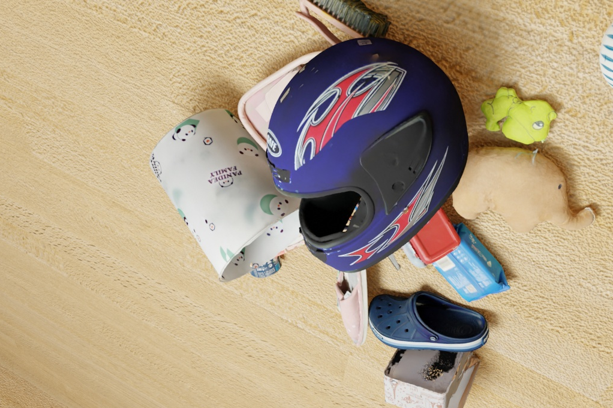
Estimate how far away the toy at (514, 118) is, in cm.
79.8
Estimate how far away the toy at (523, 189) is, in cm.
83.9
